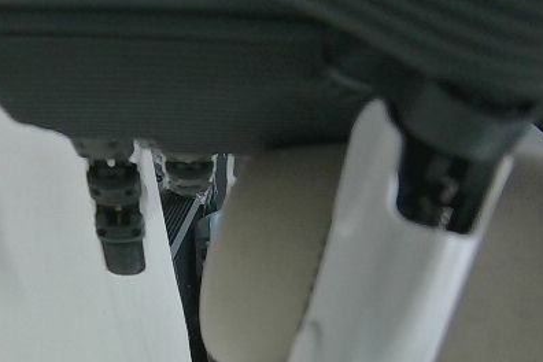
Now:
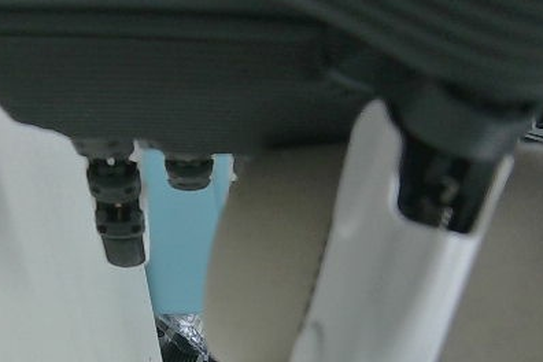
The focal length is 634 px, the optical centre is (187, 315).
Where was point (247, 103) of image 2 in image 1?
on the gripper
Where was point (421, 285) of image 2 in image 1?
moved
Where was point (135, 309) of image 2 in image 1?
hidden
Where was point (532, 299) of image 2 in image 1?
moved
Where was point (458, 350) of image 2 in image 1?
moved
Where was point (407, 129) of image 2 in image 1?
on the gripper
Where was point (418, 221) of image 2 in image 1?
on the gripper
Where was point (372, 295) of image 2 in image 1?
moved
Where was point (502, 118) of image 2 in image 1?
on the gripper
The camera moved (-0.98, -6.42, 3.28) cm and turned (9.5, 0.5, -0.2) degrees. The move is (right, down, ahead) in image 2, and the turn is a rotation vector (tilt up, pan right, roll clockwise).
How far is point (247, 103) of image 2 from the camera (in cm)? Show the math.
Match in image 1: it moves with the camera, so can't triangulate
Estimated depth ≈ 8.8 cm
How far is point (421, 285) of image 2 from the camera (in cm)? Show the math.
Match in image 1: it moved, so can't triangulate
Estimated depth ≈ 8.1 cm
